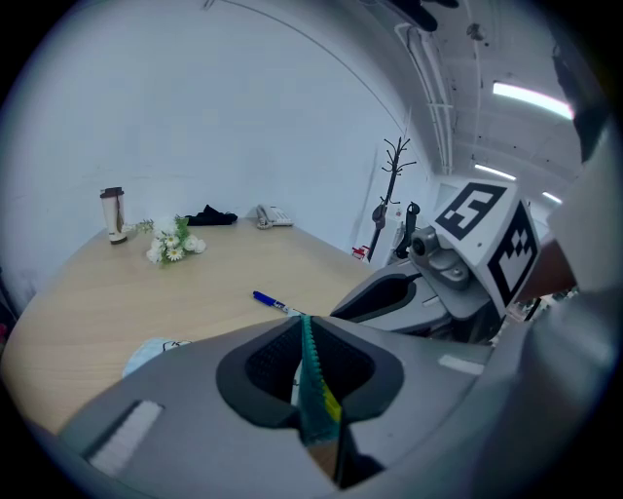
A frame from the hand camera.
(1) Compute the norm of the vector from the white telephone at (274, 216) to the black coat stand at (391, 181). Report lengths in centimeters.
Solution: 136.1
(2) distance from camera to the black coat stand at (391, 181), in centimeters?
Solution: 138.7
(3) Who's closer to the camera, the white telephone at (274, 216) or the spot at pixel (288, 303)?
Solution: spot at pixel (288, 303)
